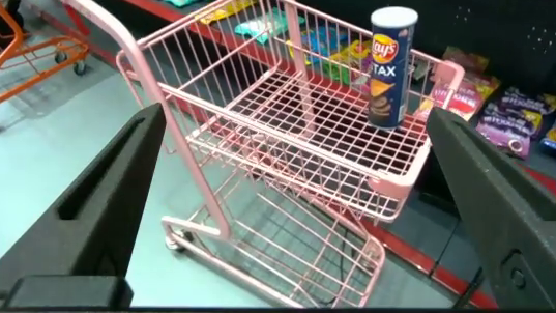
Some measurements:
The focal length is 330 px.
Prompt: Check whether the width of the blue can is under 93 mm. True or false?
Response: true

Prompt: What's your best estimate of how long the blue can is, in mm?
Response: 212

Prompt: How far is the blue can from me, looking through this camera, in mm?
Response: 540

